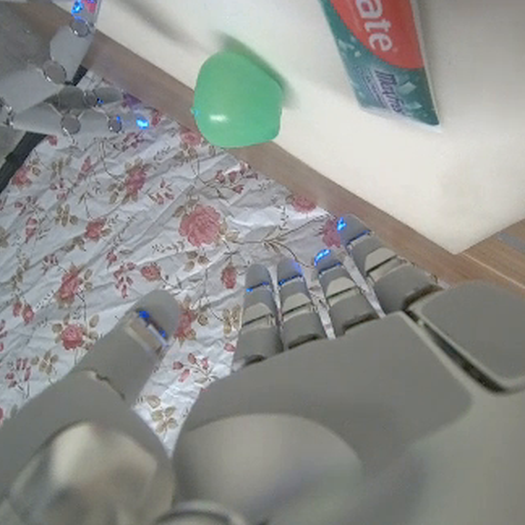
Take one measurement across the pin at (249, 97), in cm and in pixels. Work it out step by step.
Physical size ~ 7.1 cm
Edge pixels: (194, 87), (282, 104)
Size in pixels = sqrt((282 - 194)**2 + (104 - 87)**2) = 90 px
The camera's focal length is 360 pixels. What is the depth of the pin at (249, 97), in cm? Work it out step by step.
Distance from the camera = focal length * physical size / size in pixels = 360 * 7.1 / 90 = 28.4 cm
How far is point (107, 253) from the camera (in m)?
0.753
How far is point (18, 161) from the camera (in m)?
0.878
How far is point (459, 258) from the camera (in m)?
0.453
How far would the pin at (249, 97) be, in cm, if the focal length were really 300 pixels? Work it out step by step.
Distance from the camera = focal length * physical size / size in pixels = 300 * 7.1 / 90 = 23.7 cm
